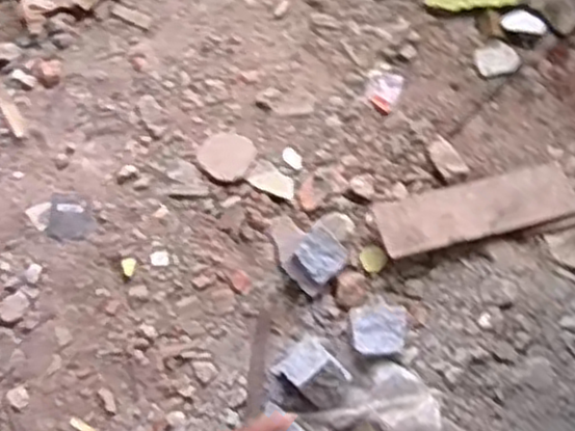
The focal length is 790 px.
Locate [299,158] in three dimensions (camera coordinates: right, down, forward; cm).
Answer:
(2.1, -10.4, 141.0)

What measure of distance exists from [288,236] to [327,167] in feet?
0.474

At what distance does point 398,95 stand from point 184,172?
0.413 metres

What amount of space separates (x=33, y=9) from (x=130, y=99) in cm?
26.6

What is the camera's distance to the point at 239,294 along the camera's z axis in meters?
1.341

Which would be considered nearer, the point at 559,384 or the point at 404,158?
the point at 559,384

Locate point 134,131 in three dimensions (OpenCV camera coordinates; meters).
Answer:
(-0.282, -0.156, 1.425)

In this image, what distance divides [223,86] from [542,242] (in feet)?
2.041

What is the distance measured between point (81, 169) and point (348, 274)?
1.688 feet

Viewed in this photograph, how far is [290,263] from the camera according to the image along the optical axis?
52.23 inches

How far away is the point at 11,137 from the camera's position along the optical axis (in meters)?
1.420

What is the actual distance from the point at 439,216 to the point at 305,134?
0.280 metres

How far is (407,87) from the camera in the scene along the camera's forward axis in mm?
1435

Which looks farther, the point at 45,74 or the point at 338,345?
the point at 45,74

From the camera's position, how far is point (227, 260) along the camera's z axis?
4.462 ft

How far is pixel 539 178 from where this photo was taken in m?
1.373

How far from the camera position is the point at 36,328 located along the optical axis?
1.323m

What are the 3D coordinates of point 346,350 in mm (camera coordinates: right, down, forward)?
(93, 217, 1287)

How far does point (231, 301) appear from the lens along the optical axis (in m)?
1.339

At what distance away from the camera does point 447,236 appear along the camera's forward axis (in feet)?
4.295
